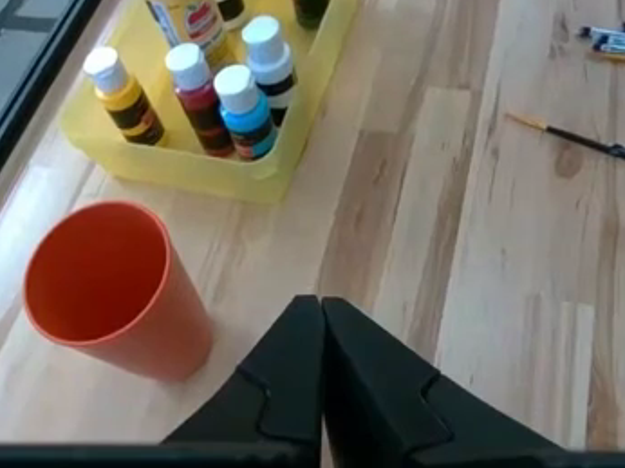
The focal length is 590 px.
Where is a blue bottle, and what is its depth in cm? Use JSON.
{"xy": [246, 114], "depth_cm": 40.0}
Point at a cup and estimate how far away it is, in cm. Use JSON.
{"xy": [114, 306], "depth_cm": 37.8}
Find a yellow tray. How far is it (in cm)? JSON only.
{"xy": [177, 167], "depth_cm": 44.0}
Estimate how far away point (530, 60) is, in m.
0.464
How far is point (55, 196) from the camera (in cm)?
51.1
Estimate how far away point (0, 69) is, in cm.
203.5
